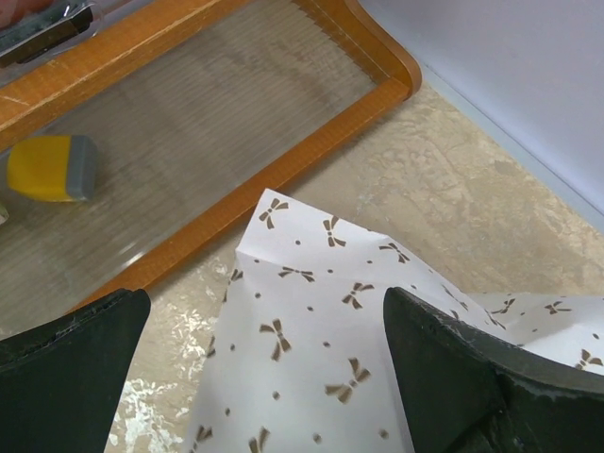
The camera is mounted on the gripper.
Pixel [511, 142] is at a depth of 36.5 cm.
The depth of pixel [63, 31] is 15.2 cm.
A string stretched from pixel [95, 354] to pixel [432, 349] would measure 9.0 cm.
